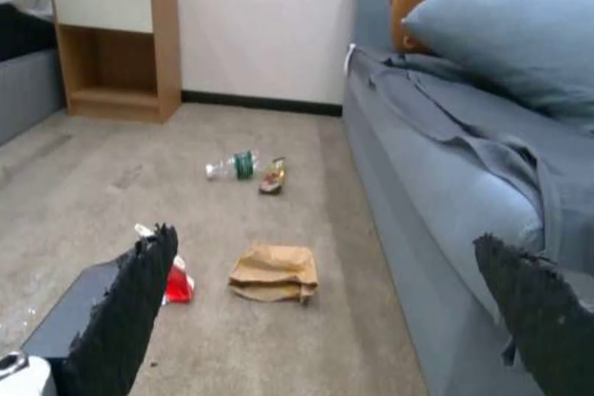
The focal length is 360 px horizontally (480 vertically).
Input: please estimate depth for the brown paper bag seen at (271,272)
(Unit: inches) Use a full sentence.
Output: The brown paper bag seen at (271,272) lies at roughly 29.8 in from the camera.
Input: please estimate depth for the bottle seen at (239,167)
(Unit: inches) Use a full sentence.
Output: The bottle seen at (239,167) lies at roughly 46.4 in from the camera.
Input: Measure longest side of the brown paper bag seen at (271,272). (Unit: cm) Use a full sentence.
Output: The length of the brown paper bag seen at (271,272) is about 17.8 cm.
